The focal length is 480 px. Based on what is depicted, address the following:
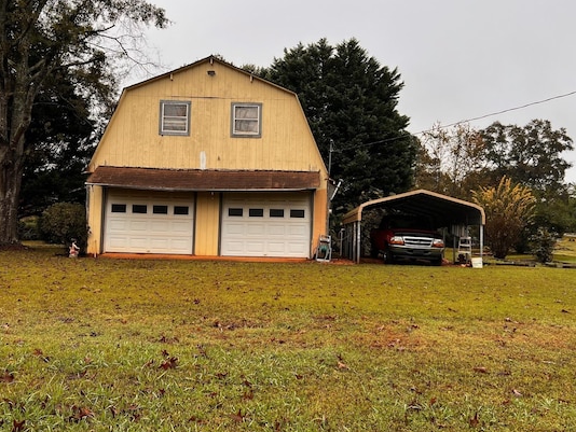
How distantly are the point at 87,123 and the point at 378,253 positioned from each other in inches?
619

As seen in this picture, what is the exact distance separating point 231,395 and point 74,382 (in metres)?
1.23

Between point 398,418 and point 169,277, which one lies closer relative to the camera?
point 398,418

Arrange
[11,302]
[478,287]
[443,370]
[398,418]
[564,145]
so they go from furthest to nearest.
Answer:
1. [564,145]
2. [478,287]
3. [11,302]
4. [443,370]
5. [398,418]

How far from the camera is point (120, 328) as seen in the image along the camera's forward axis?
18.7 ft

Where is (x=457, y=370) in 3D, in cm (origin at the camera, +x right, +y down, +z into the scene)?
(156, 142, 444)

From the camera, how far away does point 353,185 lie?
2705 cm

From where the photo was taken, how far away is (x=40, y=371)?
13.1 feet

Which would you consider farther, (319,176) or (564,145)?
(564,145)

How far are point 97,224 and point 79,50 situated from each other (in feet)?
25.9

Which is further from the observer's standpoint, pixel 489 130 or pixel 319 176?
pixel 489 130

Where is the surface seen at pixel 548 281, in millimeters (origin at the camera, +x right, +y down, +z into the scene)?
(6465, 1628, 11899)

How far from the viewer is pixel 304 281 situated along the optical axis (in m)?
11.0

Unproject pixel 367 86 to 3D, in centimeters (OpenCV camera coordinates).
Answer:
(464, -759, 2785)

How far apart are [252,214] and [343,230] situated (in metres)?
6.95

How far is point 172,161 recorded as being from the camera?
17.6 metres

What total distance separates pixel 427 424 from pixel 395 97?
27.4m

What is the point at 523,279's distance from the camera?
12302 millimetres

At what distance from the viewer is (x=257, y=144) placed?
1755cm

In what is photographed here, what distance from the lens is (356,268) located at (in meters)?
14.5

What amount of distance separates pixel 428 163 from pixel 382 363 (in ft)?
104

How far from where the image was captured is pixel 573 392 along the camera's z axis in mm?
3938

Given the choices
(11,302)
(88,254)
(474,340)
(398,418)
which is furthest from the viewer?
(88,254)
